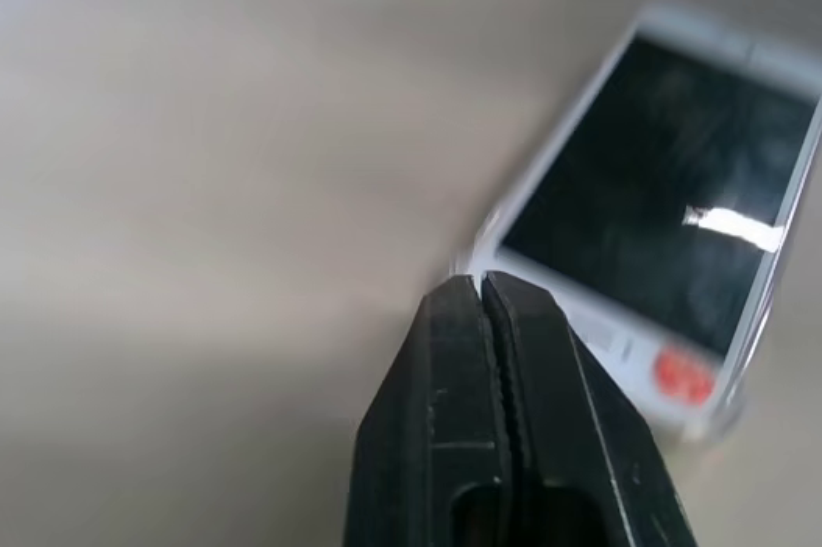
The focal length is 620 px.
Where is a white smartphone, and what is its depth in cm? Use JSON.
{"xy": [651, 212], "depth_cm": 13.9}
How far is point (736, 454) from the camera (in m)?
0.11
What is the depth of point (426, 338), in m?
0.07
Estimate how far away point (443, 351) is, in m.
0.07
